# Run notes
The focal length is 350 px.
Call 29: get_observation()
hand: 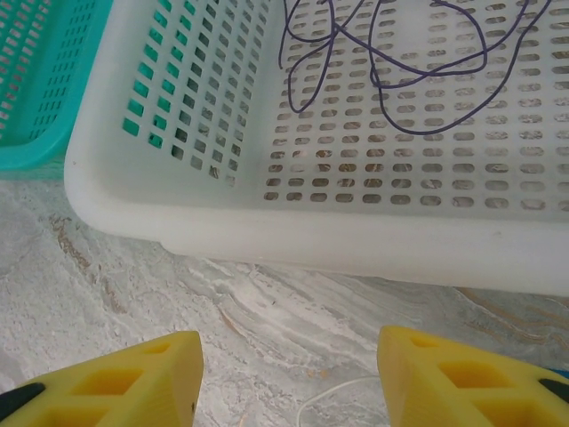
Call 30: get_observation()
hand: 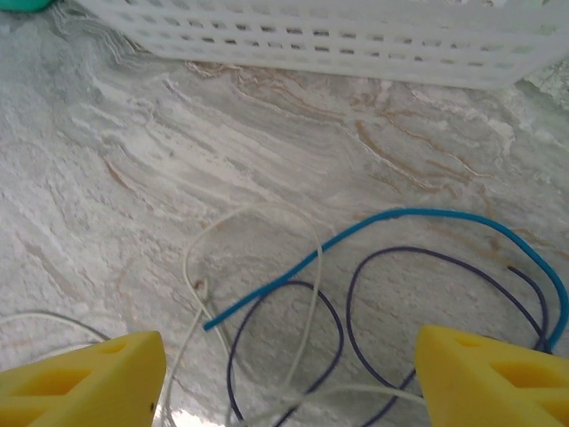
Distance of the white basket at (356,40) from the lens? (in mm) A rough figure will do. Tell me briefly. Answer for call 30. Maybe 135 mm.
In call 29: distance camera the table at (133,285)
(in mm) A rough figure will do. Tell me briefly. Estimated at 247 mm.
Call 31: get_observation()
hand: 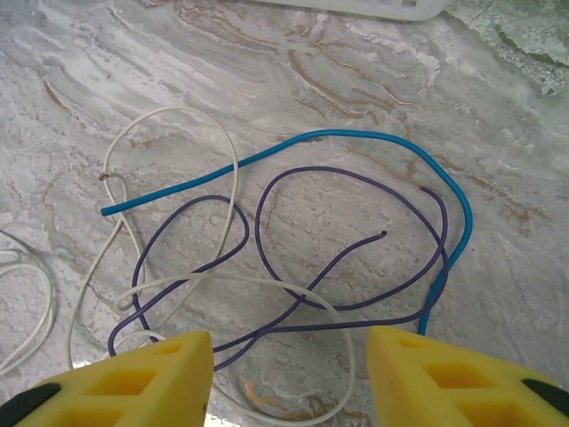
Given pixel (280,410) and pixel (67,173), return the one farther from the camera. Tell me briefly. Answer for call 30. pixel (67,173)
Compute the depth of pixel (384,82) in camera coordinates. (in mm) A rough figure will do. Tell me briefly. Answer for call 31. About 170 mm.
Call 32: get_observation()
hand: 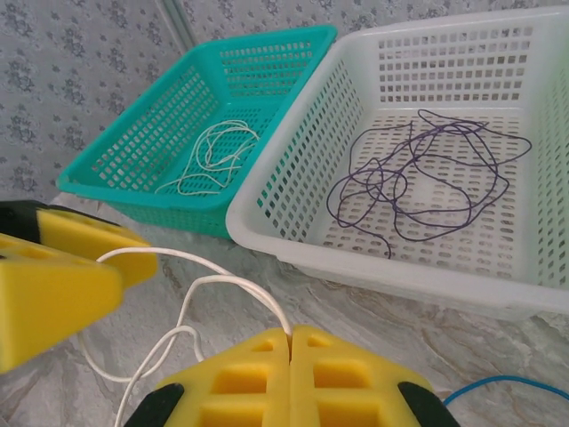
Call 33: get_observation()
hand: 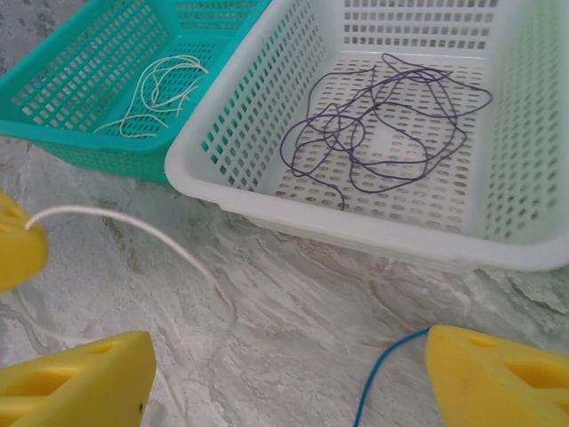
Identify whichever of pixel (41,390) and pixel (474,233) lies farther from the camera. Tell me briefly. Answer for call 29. Pixel (474,233).
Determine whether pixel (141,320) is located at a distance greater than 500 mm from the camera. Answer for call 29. no
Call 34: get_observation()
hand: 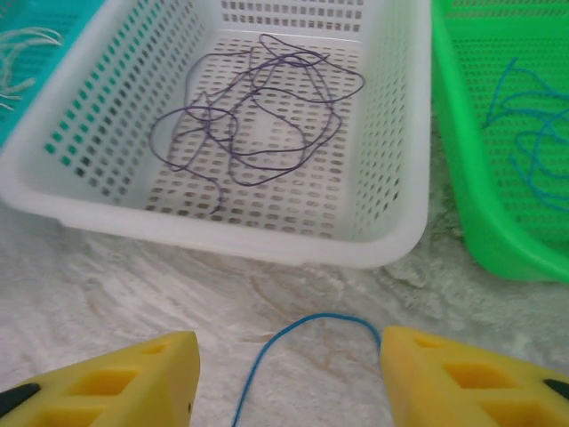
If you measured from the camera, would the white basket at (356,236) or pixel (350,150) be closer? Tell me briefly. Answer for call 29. The white basket at (356,236).
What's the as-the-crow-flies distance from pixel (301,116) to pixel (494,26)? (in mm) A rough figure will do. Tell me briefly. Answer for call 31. About 108 mm apart.
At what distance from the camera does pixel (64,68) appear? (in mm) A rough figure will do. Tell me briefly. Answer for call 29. About 347 mm.
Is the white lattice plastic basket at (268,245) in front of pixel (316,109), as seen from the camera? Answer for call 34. yes
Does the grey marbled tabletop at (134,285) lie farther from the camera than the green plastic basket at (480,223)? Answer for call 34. yes
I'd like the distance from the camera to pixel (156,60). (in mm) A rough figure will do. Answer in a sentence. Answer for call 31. It's roughly 185 mm from the lens.
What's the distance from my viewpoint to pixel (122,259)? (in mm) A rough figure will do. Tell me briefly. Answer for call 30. Approximately 173 mm.
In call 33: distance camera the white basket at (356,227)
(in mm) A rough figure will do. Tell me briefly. 194 mm from the camera.
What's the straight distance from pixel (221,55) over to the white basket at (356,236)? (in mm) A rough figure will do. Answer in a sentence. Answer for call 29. It's about 168 mm.
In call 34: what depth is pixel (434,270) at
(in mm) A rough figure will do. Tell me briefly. Roughly 279 mm from the viewpoint.
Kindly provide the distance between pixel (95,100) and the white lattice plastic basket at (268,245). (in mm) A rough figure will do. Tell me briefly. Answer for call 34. Around 199 mm, point to point.
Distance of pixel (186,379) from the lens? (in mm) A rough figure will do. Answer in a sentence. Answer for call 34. I'd say 84 mm.
